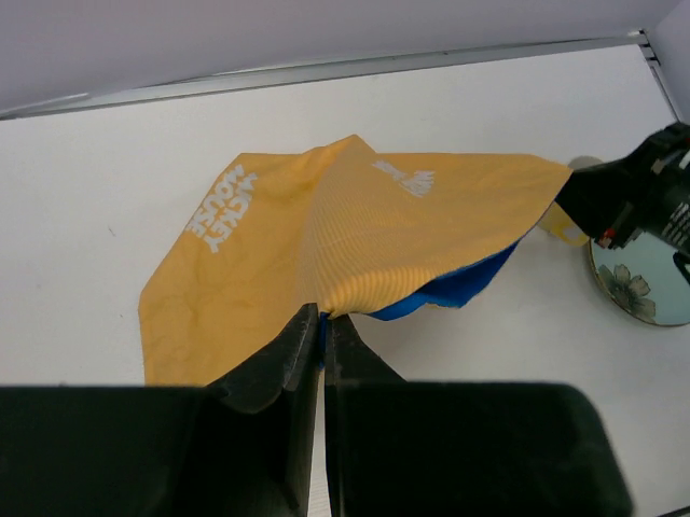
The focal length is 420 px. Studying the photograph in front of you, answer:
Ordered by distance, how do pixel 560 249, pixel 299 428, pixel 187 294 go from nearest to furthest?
pixel 299 428 < pixel 187 294 < pixel 560 249

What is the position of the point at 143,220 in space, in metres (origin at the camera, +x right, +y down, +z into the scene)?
(-0.264, -0.060, 0.563)

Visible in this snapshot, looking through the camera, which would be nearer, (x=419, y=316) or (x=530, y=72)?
(x=419, y=316)

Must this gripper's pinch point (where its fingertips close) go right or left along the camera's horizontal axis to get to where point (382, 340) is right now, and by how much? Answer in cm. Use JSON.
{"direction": "right", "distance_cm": 6.0}

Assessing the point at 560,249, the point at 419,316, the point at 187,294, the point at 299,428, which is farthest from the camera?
the point at 560,249

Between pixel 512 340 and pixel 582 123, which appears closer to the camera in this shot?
pixel 512 340

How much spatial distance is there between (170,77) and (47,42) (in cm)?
15.2

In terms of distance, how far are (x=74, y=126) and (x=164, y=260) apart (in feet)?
0.81

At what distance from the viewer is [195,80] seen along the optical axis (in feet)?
2.07

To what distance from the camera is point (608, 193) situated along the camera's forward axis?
354 millimetres

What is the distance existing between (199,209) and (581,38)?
2.375 ft

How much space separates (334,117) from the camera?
639 millimetres

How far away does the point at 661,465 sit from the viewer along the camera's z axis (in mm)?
545

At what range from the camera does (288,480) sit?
0.08m

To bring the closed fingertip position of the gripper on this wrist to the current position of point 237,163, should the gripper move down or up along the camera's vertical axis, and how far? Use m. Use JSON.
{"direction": "up", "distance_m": 0.161}

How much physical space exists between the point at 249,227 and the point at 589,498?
0.56m

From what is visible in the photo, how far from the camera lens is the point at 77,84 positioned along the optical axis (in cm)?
58.7

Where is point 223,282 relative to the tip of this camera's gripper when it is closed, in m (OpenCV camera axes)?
(-0.144, 0.005, 0.390)

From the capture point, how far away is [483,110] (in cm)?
67.1

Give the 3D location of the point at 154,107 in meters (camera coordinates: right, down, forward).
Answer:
(-0.273, -0.232, 0.614)

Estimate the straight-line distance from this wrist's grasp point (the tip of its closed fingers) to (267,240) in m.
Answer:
0.42

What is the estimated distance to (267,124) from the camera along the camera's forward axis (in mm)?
624

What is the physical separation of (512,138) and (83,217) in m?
0.64

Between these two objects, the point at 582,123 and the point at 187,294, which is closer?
the point at 187,294

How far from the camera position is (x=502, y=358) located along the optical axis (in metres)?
0.56

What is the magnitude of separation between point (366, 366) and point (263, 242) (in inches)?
18.98

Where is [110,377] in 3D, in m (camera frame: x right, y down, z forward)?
(-0.279, 0.136, 0.506)
